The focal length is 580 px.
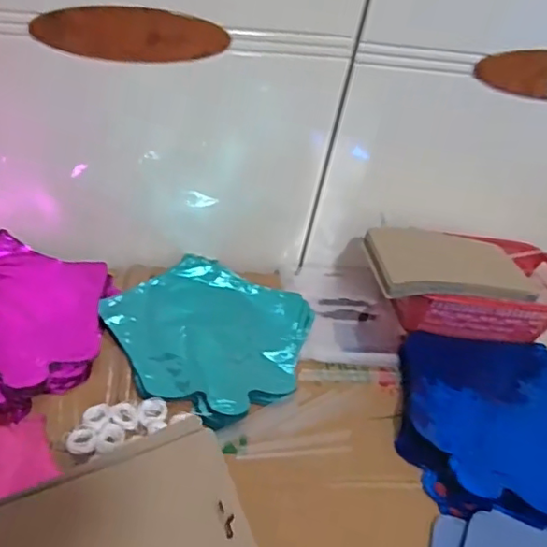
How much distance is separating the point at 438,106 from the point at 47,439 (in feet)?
1.799

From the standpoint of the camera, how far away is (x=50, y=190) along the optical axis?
0.689 metres

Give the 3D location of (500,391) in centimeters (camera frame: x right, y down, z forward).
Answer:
(25.0, 14.0, 68.1)

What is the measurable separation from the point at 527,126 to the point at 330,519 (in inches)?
19.49

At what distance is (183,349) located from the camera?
62.3 cm

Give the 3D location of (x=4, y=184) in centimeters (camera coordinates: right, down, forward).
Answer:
(-32.1, -10.0, 67.3)

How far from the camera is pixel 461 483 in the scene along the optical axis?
0.539 m

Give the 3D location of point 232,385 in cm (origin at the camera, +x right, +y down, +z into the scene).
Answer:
(-4.7, 12.0, 59.3)

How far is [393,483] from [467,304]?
0.239m

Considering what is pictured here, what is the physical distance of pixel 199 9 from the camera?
0.675 m

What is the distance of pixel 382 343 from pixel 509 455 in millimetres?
242

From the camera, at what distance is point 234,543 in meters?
0.345

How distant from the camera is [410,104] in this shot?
27.60 inches

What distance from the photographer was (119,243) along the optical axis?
2.400 feet

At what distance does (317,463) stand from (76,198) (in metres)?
0.420

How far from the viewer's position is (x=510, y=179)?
0.761 m

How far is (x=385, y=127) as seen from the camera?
28.12 inches
